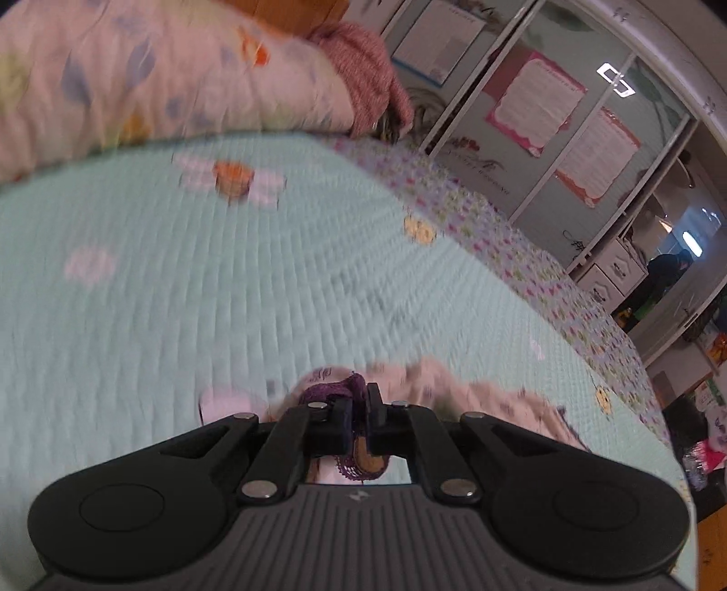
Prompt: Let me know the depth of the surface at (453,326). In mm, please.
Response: ~472 millimetres

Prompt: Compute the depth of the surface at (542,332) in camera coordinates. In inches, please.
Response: ~25.5 inches

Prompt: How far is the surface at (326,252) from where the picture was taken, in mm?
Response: ~437 millimetres

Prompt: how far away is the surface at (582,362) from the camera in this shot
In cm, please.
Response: ~67.1 centimetres

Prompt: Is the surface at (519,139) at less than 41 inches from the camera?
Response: no

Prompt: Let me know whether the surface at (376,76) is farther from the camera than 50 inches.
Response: no

